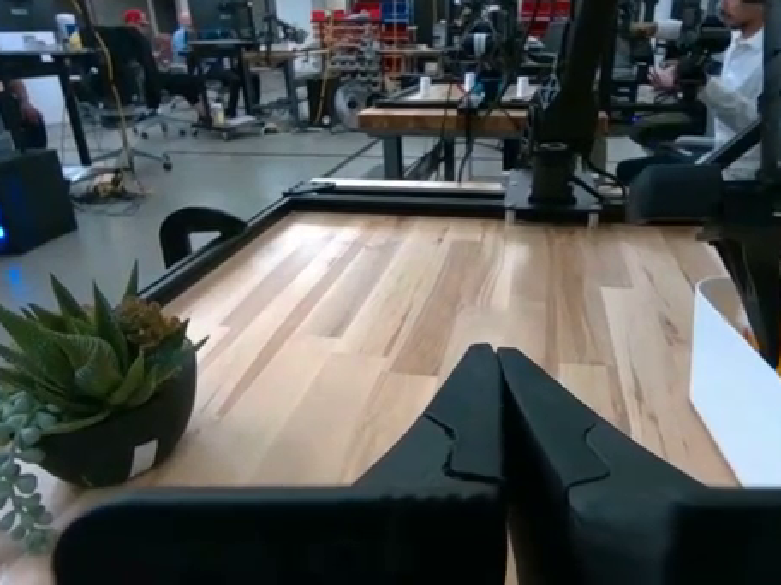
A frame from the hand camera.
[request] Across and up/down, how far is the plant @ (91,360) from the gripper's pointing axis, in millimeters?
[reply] 184 mm left / 71 mm down
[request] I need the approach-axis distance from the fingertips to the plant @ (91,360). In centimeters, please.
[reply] about 13.9 cm
